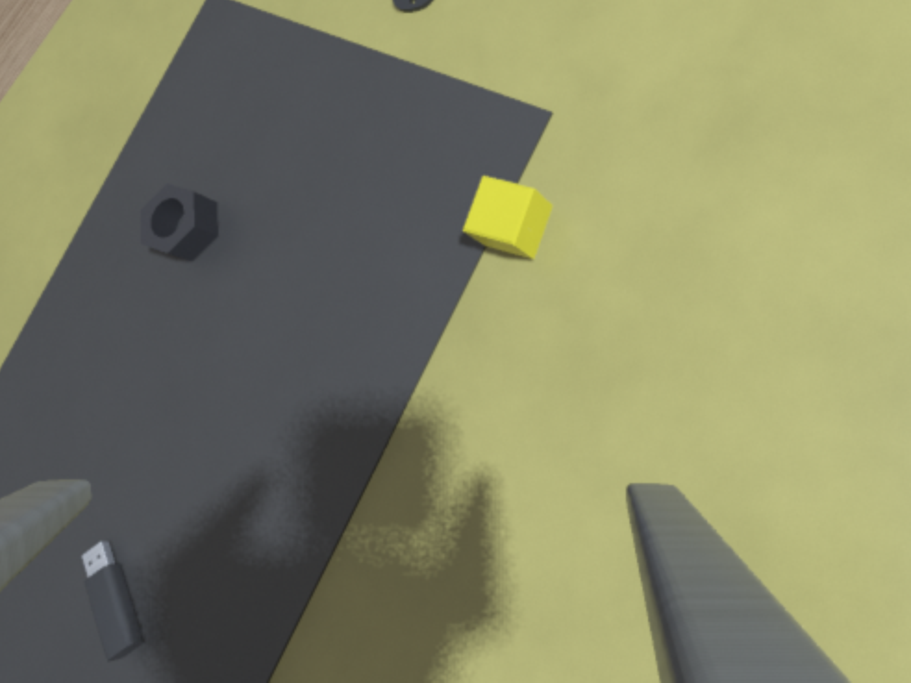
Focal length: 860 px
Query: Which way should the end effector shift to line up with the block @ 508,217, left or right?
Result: Right.
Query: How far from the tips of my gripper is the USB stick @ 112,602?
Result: 330 mm.
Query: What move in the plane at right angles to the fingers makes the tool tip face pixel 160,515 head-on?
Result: Left 149 mm / down 132 mm.
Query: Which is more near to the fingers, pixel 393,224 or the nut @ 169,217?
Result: Pixel 393,224.
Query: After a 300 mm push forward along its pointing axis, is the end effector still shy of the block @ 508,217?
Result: Nope.
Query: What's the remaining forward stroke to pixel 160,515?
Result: 257 mm.
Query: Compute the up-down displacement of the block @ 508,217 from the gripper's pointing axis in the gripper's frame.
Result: Up 8 mm.
